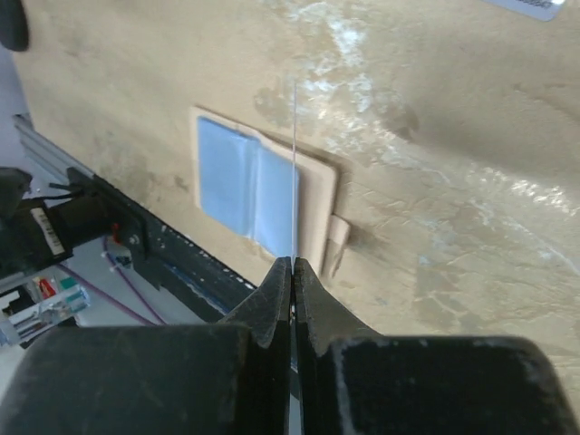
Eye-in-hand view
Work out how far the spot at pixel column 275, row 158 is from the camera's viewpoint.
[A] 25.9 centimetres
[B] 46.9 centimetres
A
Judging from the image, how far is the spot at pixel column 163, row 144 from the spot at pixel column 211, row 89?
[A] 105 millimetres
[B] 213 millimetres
A
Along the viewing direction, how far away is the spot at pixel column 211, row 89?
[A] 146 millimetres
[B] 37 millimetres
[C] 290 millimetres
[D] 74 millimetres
C
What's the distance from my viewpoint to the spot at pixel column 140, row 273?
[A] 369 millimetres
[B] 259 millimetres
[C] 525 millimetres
C
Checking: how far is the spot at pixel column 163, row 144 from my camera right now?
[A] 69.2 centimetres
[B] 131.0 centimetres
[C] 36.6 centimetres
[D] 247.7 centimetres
C
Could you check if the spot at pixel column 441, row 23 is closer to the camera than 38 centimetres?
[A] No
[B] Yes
B
